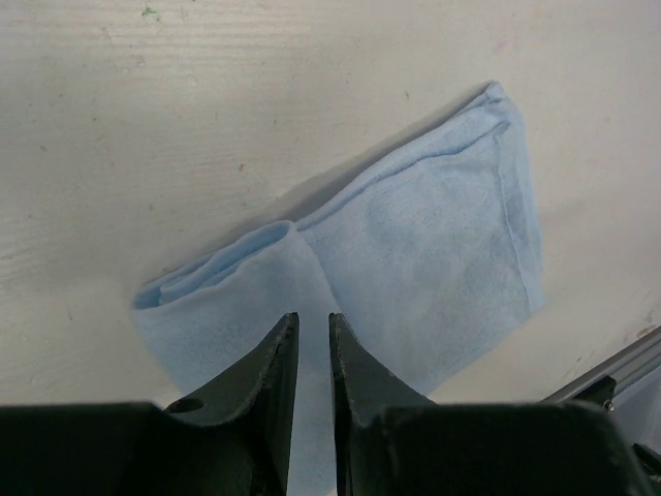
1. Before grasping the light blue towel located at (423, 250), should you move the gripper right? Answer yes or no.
yes
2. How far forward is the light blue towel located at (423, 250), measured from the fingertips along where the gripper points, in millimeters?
Close to 97 millimeters.
